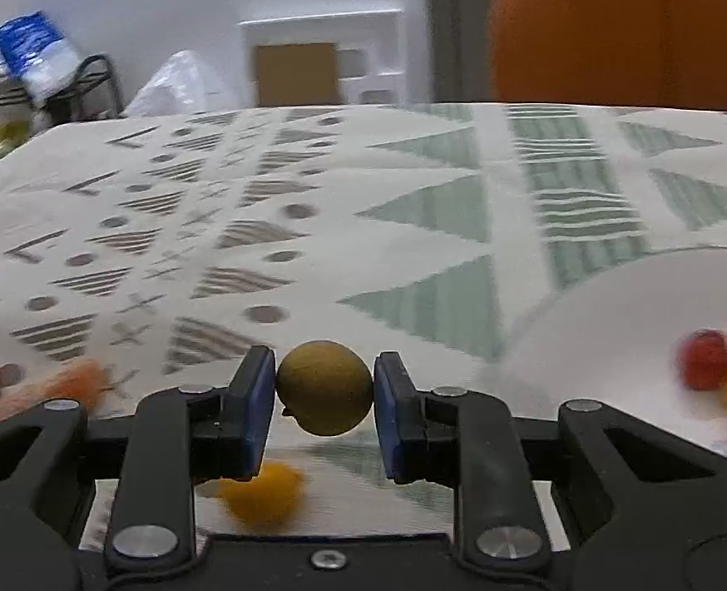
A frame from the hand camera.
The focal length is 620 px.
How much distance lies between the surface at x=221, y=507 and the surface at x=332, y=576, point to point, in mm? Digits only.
170
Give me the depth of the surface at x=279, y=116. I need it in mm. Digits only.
496
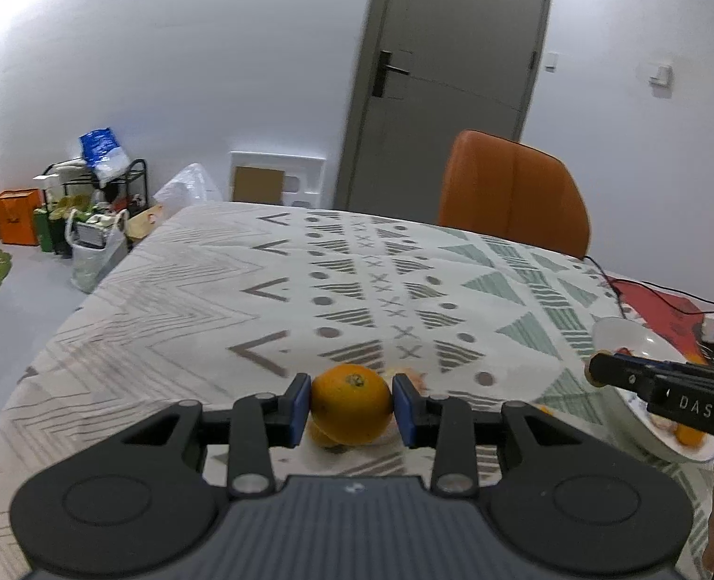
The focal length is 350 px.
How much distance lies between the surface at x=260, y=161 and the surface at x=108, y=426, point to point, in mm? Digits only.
1557
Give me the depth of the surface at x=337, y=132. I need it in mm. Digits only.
1518
